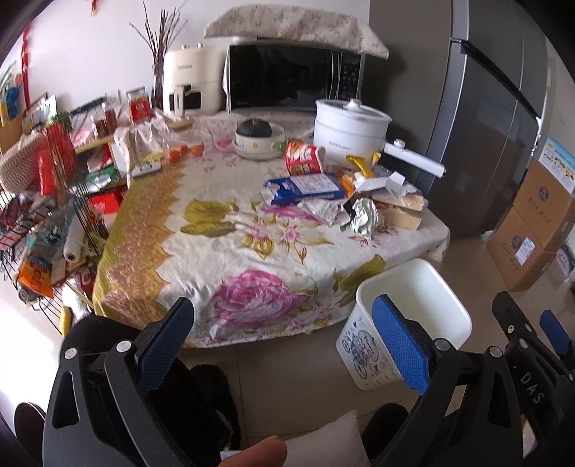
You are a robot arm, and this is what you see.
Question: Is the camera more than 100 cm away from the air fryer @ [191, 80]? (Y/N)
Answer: N

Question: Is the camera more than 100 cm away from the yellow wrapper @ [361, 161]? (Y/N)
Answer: N

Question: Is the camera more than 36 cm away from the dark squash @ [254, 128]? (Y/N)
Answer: Y

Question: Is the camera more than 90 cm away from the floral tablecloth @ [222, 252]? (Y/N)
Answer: N

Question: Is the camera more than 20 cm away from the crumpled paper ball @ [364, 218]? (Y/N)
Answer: Y

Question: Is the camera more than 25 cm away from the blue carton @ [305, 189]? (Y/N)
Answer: Y

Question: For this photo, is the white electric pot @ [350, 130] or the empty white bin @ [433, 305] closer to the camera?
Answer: empty white bin

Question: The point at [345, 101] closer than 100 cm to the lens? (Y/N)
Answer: Y

